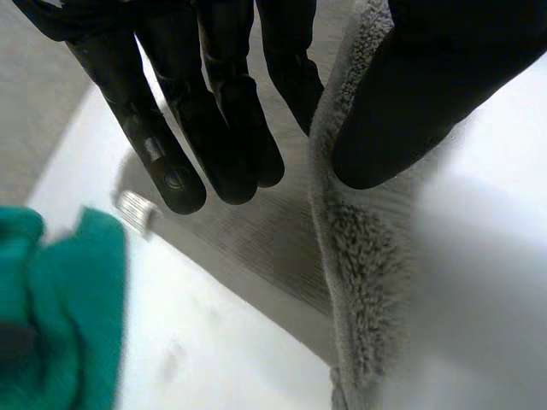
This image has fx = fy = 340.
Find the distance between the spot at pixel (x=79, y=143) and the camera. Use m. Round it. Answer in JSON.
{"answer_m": 0.58}
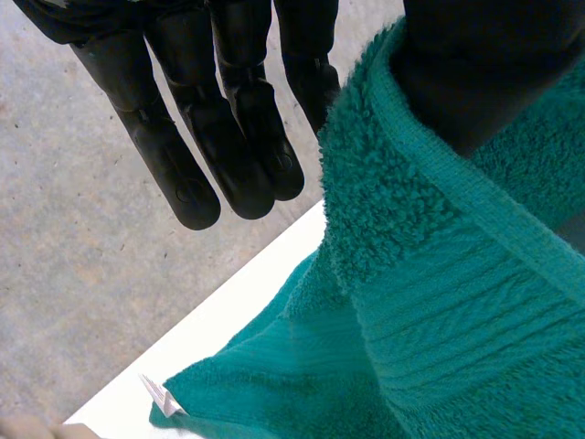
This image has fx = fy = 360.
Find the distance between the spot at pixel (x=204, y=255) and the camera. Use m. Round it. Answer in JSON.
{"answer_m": 0.61}
